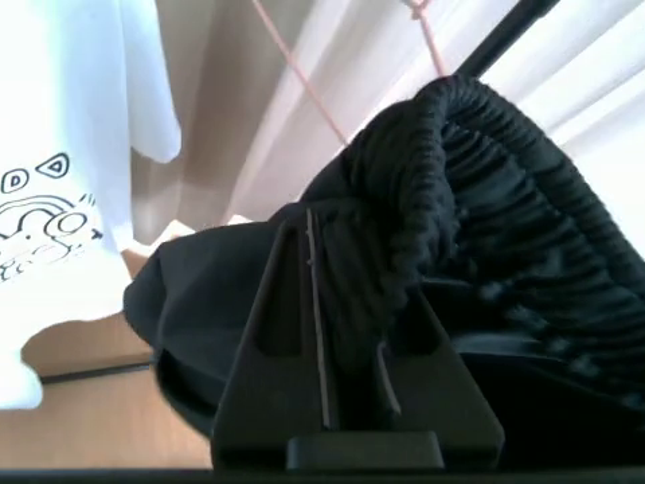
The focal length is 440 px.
[request] how far away is the spot at x=24, y=433 from the camera in this shot
Give it in inches. Format: JSON
[reply] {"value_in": 39.0}
[request] Range to the spot at x=218, y=92 (inches)? Format: JSON
[reply] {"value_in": 30.1}
[request] What's the distance to the spot at x=54, y=222 from the camera position (inches)? Format: JSON
[reply] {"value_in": 19.9}
